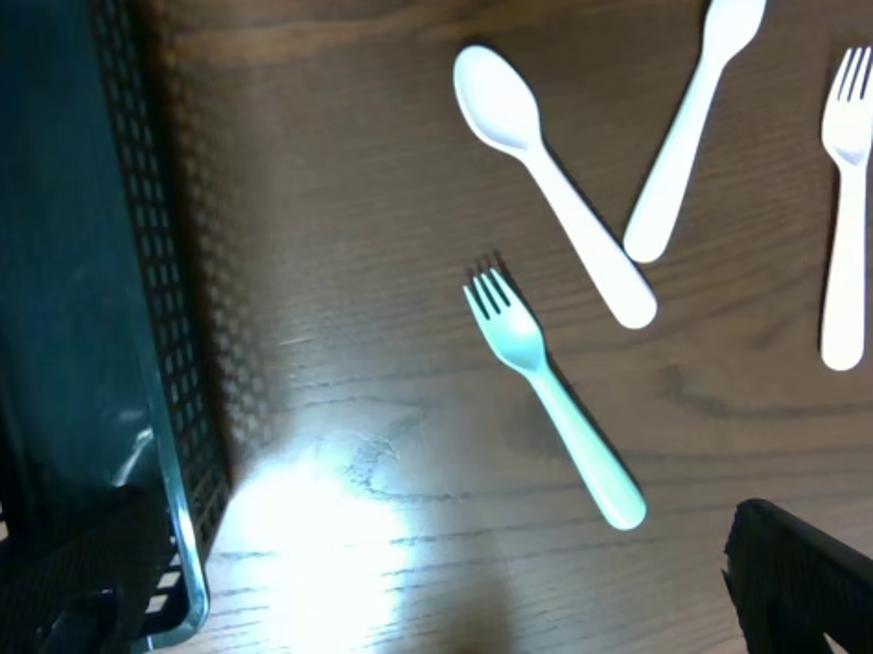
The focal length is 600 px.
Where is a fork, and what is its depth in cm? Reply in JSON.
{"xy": [511, 330], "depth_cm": 30.1}
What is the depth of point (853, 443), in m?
0.323
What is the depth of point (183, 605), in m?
0.229
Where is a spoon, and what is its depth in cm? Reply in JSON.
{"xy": [498, 104], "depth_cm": 28.3}
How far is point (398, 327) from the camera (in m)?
0.302
